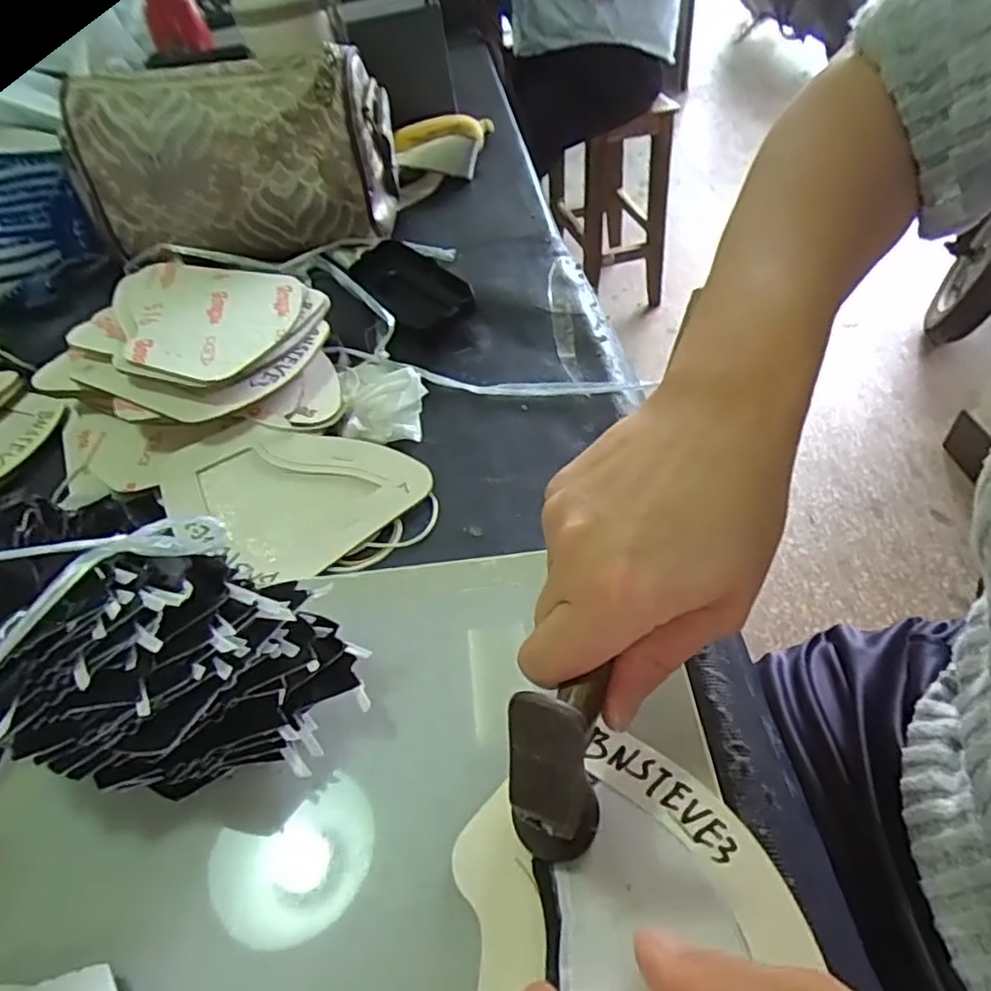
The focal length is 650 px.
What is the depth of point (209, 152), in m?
0.473
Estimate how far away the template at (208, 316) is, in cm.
42.4
